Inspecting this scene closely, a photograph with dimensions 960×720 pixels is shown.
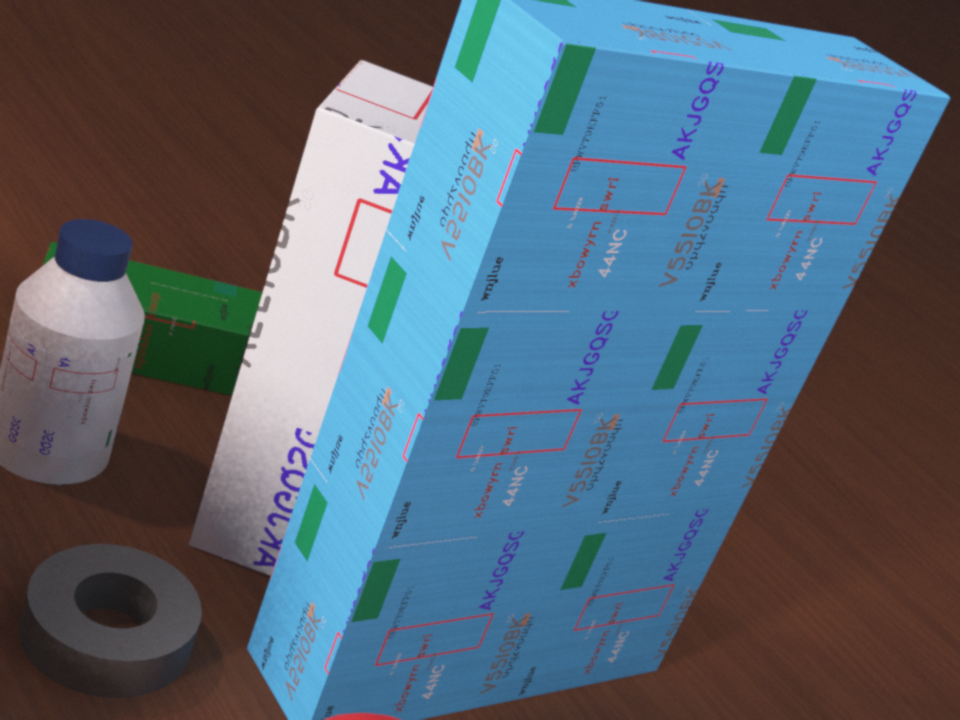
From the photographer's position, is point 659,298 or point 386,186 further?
point 386,186

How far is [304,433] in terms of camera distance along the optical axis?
596 mm

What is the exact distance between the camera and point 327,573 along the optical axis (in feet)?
1.751

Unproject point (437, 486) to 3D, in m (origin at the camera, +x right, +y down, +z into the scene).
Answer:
(-0.015, 0.044, 0.505)

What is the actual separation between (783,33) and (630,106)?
0.110 meters

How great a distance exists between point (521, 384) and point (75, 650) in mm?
192

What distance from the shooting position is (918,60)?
2078 millimetres

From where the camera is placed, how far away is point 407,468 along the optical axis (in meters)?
0.492

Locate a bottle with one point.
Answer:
(69, 357)

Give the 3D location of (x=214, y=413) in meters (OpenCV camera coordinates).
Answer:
(-0.133, 0.027, 0.724)

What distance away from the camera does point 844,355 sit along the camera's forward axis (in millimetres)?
1055

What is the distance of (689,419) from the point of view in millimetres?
561

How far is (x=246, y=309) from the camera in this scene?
74.6 cm

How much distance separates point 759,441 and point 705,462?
28 millimetres

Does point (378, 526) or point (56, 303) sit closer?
point (378, 526)

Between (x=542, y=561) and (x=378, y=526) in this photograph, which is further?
(x=542, y=561)

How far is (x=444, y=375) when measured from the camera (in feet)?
1.557

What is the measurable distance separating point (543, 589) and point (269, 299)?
15.8 centimetres
